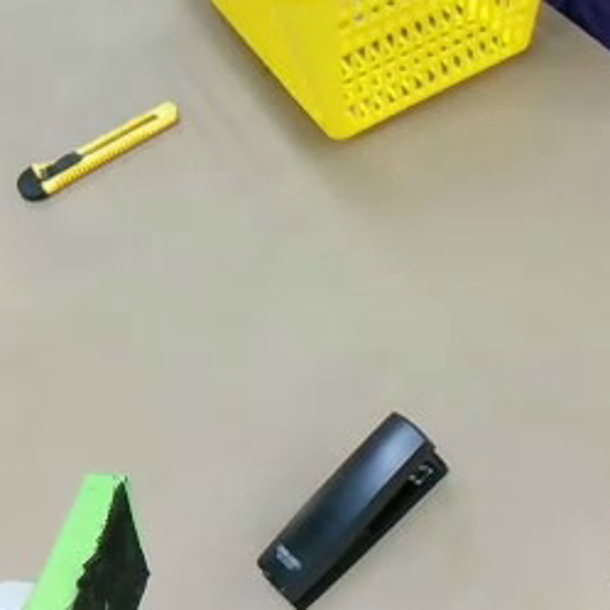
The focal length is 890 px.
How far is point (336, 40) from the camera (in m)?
0.580
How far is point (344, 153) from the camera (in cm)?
67.2
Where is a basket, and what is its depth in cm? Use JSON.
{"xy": [376, 23], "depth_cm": 58.8}
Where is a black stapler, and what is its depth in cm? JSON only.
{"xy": [398, 464], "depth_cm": 45.5}
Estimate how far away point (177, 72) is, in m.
0.760
